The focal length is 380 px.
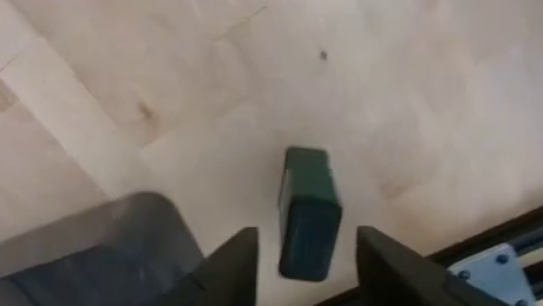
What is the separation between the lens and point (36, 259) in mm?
242

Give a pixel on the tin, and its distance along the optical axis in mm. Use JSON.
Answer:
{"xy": [307, 212], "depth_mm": 216}

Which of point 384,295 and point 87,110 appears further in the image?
point 87,110

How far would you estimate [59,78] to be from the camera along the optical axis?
267mm

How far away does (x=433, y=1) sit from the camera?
24.5 centimetres

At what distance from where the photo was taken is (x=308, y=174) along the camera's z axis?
24.6 cm

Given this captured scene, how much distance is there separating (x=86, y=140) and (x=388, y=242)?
10.04 inches

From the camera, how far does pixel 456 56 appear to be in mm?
258

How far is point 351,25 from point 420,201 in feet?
0.481

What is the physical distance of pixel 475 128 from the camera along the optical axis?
277 millimetres

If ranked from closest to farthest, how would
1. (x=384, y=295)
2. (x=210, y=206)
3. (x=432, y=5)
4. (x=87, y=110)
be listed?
(x=384, y=295) < (x=432, y=5) < (x=87, y=110) < (x=210, y=206)

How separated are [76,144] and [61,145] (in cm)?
1.1

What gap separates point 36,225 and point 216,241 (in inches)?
5.98

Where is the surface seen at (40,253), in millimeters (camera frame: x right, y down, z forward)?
(-153, 67, 249)

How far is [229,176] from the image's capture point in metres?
0.296

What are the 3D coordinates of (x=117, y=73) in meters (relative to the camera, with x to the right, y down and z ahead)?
(-0.106, -0.054, 0.265)

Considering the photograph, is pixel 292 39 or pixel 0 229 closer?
pixel 292 39

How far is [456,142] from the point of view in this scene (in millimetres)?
282
